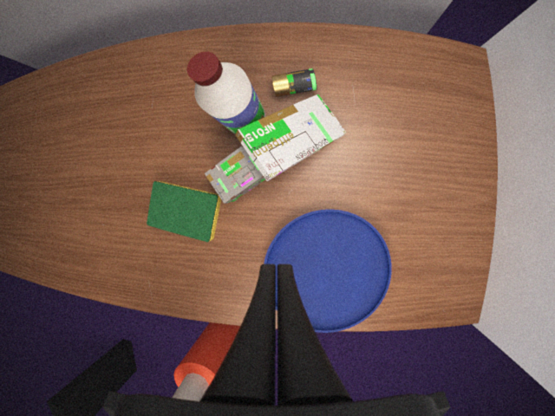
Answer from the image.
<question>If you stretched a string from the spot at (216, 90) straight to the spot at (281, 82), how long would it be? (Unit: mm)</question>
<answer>155 mm.</answer>
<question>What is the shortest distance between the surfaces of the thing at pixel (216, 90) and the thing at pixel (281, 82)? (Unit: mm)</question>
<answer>24 mm.</answer>
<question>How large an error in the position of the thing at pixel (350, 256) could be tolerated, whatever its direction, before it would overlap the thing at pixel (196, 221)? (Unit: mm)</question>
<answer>85 mm.</answer>
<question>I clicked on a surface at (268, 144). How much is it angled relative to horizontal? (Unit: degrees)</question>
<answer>32 degrees.</answer>
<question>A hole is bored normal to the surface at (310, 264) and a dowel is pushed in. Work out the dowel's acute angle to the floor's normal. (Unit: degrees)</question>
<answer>0 degrees.</answer>
